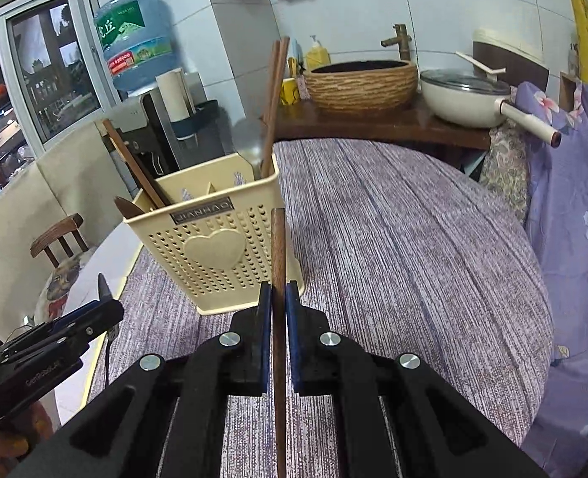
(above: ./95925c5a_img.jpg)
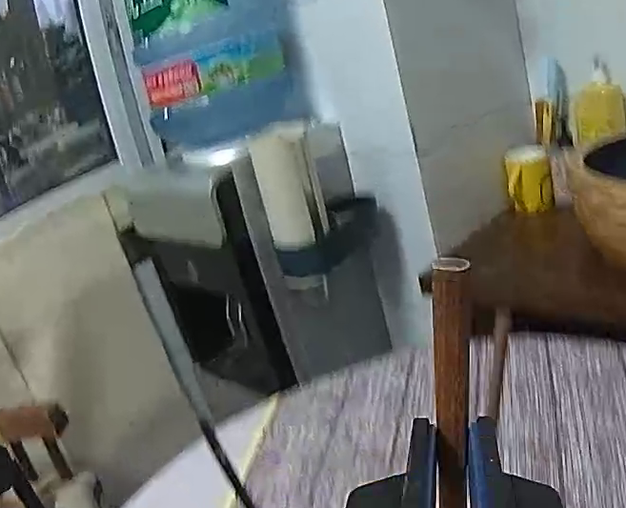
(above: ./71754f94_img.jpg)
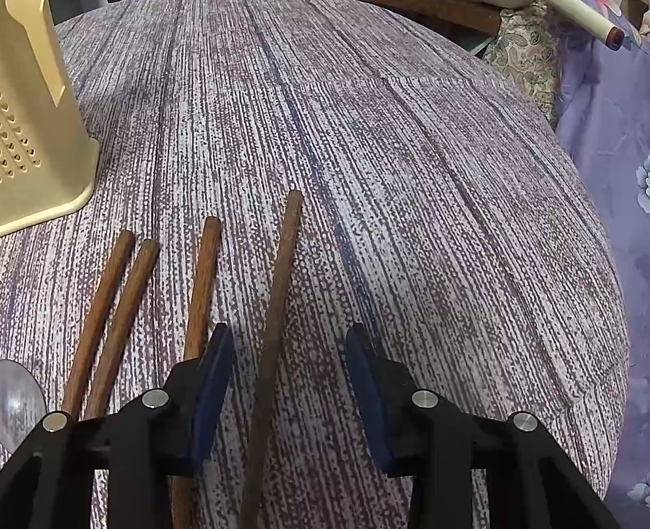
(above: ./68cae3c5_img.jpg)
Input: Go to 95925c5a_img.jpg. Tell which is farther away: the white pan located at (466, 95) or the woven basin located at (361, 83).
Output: I think the woven basin.
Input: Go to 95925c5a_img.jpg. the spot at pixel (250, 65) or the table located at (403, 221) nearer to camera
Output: The table located at (403, 221), I think.
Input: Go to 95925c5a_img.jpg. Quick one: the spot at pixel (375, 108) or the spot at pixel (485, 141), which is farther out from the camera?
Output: That's the spot at pixel (375, 108).
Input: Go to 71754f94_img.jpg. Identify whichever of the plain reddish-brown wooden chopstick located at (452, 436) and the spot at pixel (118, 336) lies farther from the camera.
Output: It would be the spot at pixel (118, 336).
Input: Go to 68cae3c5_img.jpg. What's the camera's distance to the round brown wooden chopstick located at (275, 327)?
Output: Estimated at 13.2cm.
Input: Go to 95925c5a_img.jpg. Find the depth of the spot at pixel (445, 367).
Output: Its depth is about 19.0cm.
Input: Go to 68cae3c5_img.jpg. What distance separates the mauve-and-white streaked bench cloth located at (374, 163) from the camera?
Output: 18.2cm or so.
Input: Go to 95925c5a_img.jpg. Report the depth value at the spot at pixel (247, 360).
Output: Around 7.3cm.
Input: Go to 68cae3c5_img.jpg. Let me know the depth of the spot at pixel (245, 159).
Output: Approximately 17.7cm.
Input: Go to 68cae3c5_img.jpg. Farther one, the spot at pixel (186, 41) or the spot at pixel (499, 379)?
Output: It's the spot at pixel (186, 41).
